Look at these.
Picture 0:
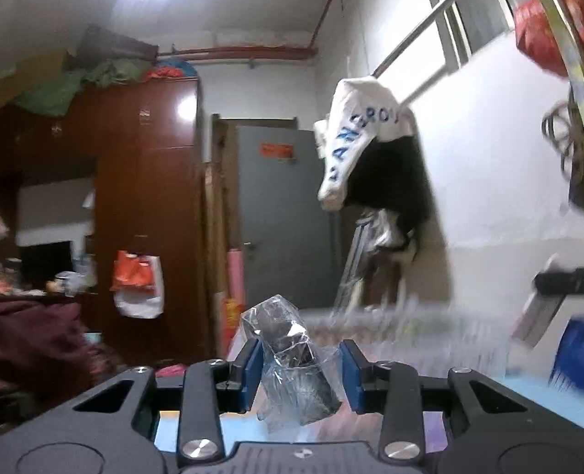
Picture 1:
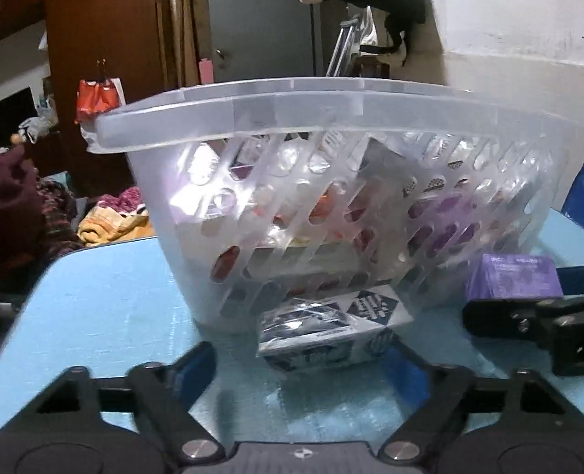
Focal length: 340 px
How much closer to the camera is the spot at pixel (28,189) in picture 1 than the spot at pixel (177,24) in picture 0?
6.6 feet
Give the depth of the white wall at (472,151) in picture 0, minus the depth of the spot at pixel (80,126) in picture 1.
-2.6 feet
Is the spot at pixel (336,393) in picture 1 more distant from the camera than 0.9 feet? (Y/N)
N
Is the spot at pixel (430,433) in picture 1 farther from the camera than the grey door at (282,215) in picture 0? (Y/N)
N
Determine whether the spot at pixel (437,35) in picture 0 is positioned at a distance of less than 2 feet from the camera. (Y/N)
N
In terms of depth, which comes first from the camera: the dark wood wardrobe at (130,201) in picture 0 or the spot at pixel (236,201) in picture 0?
The dark wood wardrobe at (130,201) in picture 0
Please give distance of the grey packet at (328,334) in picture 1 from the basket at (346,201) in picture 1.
Roughly 0.2 feet
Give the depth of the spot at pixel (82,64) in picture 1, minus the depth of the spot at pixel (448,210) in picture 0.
1.4 feet
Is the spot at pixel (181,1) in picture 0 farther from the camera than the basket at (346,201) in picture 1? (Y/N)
Y
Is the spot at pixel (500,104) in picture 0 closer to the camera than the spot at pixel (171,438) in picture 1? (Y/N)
N
